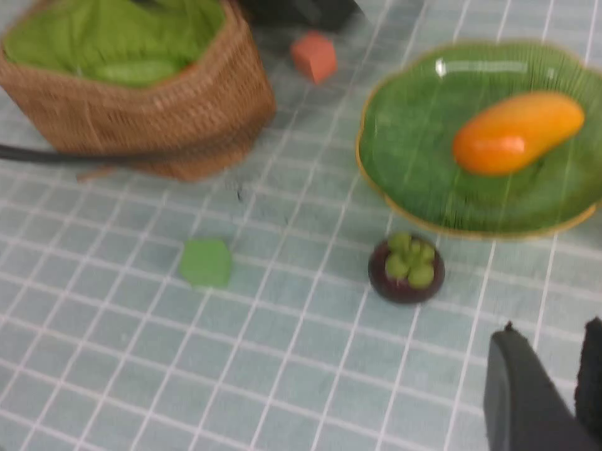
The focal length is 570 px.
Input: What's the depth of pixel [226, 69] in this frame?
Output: 0.538 m
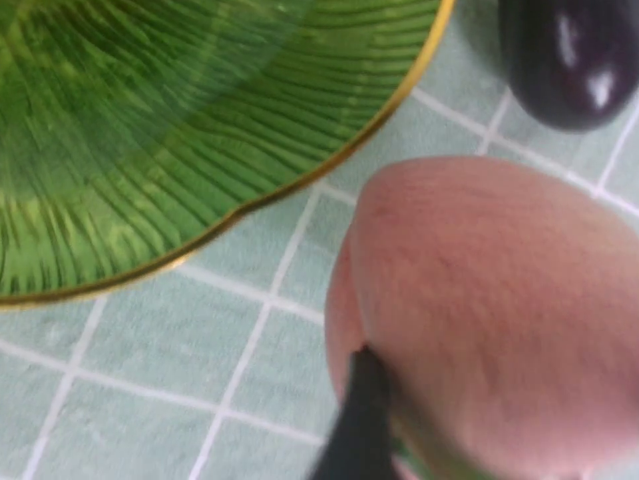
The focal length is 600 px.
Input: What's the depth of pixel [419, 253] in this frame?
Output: 0.125 m
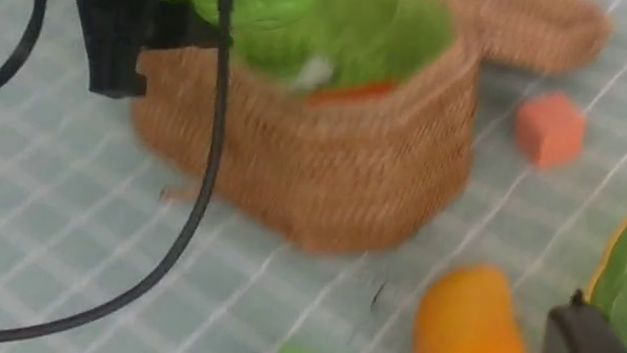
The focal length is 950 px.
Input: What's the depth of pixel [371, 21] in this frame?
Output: 0.733 m
